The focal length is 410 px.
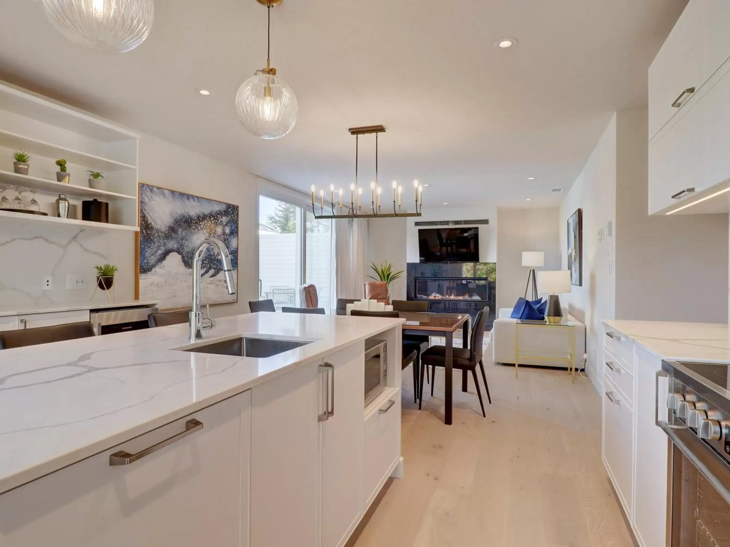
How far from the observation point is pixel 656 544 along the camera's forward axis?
1.34 m

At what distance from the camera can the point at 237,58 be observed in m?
2.42

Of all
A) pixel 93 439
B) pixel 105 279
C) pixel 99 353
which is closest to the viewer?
pixel 93 439

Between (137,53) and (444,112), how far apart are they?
2.08 meters

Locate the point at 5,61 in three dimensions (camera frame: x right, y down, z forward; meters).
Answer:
(-2.16, -1.28, 2.51)

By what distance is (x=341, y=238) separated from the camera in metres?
7.83

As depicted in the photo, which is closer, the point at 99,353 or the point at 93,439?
the point at 93,439

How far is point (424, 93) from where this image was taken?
2.84 m

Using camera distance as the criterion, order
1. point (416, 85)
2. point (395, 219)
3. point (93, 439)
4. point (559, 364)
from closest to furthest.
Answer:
point (93, 439), point (416, 85), point (559, 364), point (395, 219)

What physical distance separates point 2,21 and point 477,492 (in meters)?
3.42

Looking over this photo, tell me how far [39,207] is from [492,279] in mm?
7096

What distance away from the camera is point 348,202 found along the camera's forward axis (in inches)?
272

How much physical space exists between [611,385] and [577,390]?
2.15 meters

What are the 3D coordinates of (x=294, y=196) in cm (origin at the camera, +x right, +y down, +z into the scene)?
(-109, -120, 638)

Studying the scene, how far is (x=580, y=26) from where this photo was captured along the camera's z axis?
203cm

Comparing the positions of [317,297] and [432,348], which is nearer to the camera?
[432,348]

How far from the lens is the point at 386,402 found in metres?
2.03

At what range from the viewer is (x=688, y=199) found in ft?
5.81

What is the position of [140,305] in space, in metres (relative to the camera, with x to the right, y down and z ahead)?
(-1.82, 0.26, 3.37)

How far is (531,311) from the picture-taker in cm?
484

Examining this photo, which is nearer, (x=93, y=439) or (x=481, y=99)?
(x=93, y=439)

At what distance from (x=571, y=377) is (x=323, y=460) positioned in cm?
383

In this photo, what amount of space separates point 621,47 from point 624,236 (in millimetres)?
1464
